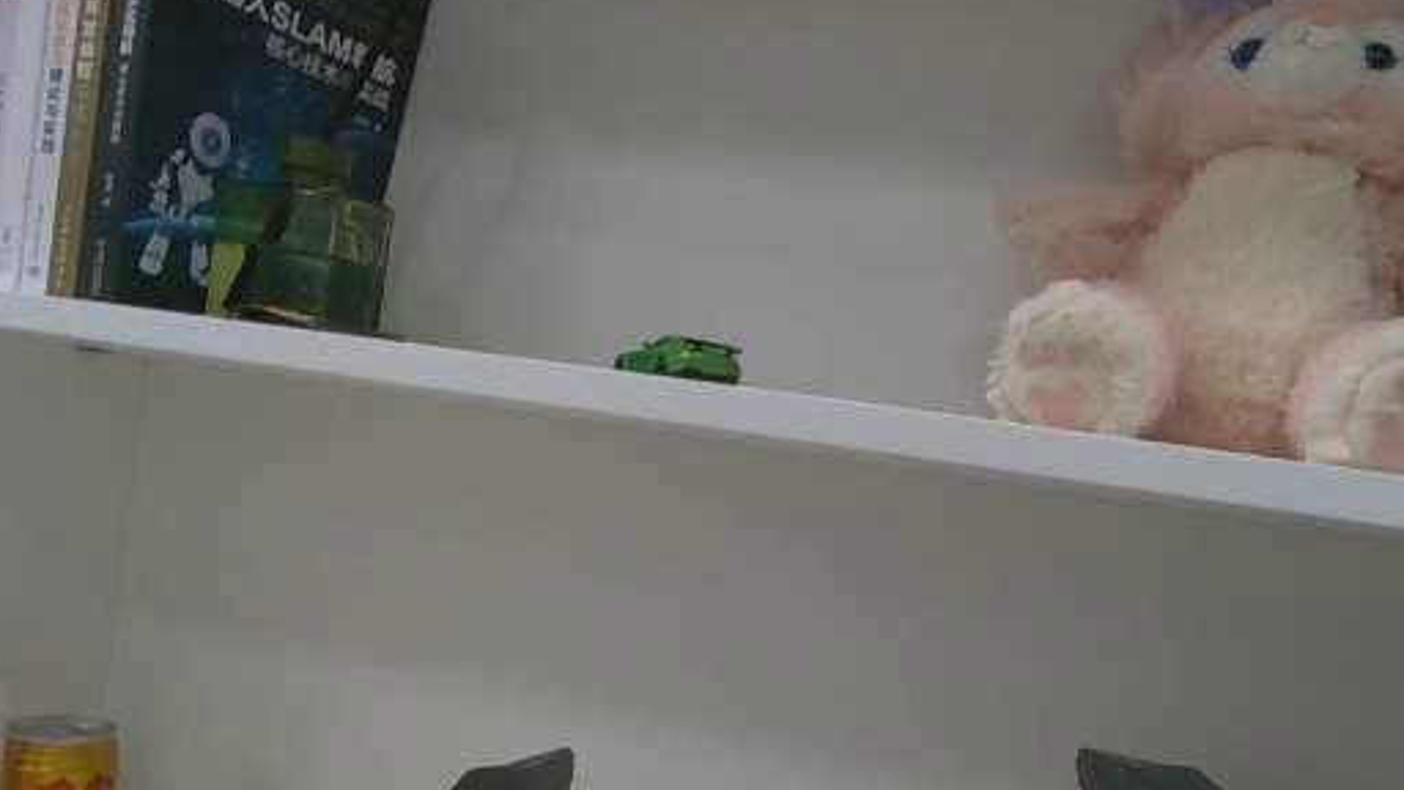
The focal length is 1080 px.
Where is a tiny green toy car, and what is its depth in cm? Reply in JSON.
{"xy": [686, 357], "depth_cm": 48.3}
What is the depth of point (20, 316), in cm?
51.7
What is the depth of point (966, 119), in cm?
63.3
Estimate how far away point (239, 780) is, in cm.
77.0
